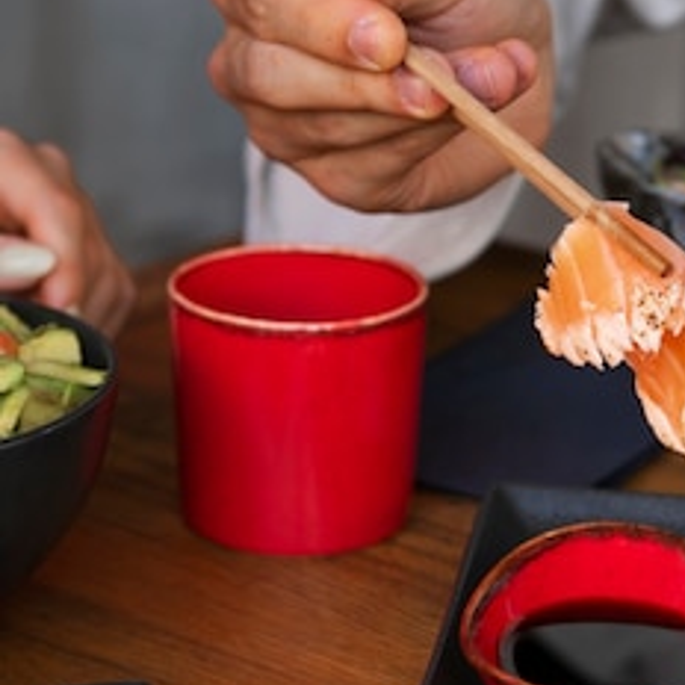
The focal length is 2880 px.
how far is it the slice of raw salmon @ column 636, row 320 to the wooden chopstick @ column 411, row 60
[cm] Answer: 11.6
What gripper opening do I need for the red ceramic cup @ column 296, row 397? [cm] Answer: 6.9
